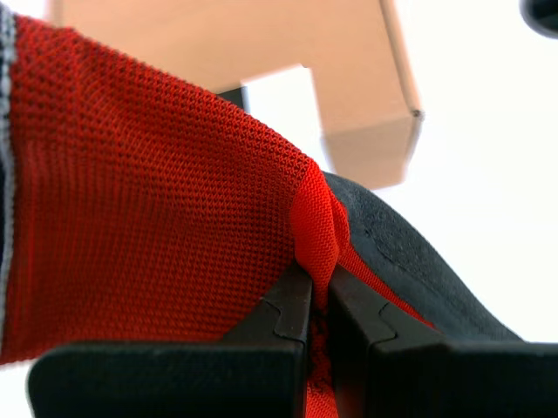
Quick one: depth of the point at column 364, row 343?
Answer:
About 6.0 cm
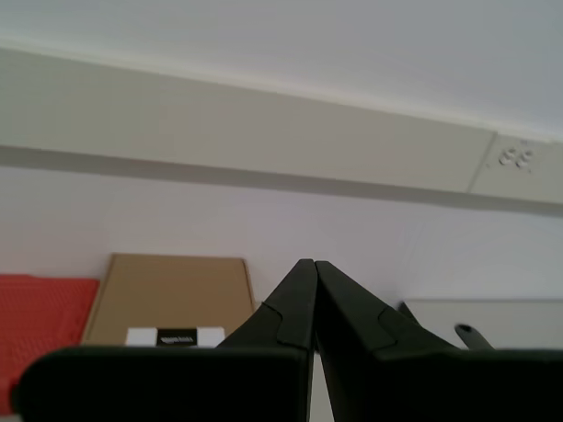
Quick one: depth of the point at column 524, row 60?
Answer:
About 52.9 cm
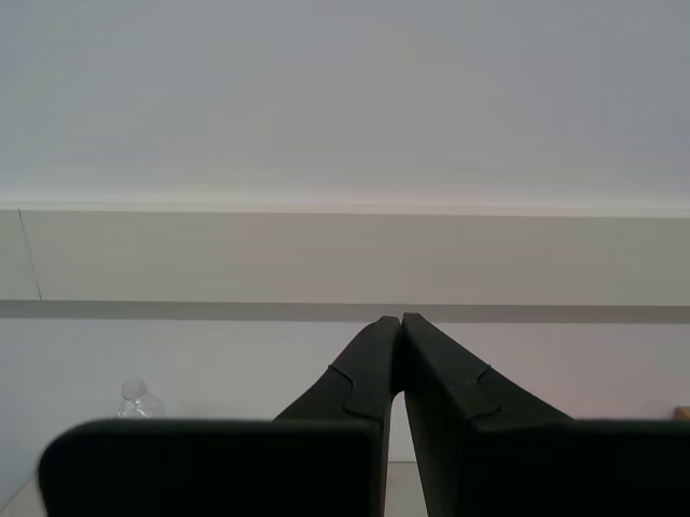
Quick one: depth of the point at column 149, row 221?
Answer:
About 48.9 cm
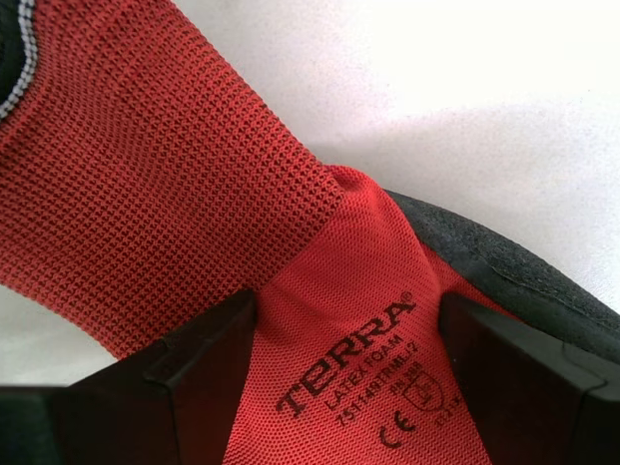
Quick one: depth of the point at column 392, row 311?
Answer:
About 10.4 cm
